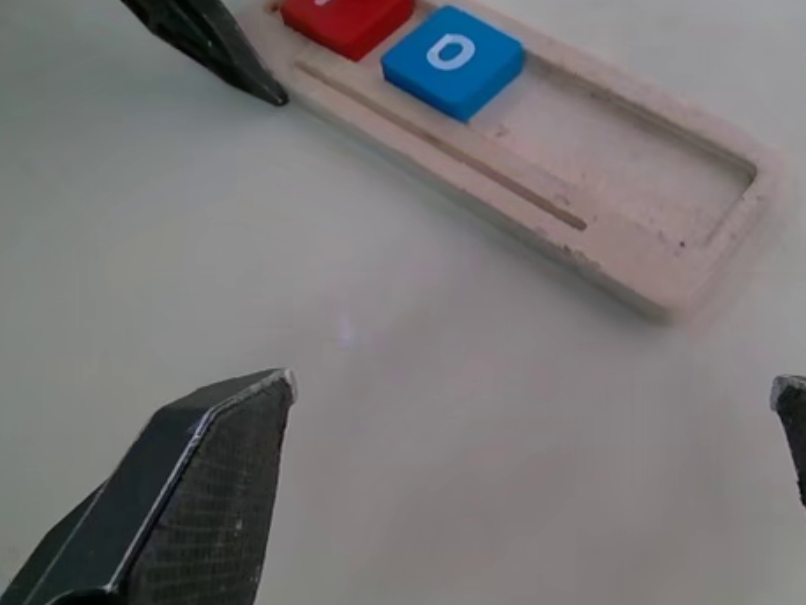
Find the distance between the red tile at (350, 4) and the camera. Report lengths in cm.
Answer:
22
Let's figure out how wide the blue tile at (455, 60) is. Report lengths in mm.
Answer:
34
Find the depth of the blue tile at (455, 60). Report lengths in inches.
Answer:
8
